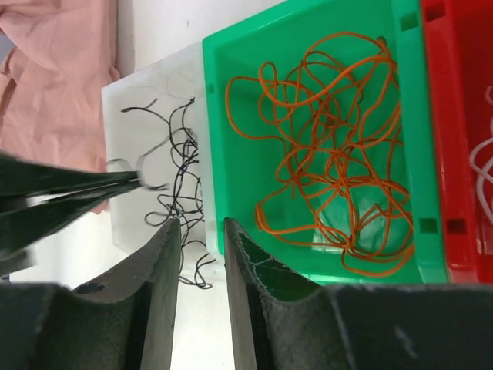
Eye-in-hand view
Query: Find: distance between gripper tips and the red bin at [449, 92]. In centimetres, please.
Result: 11.7 cm
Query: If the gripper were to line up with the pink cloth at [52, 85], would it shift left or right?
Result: left
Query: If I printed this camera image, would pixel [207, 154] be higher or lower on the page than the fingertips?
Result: higher
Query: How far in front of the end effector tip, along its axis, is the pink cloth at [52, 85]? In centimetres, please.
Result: 34.7 cm
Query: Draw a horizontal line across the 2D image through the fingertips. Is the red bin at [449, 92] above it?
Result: yes
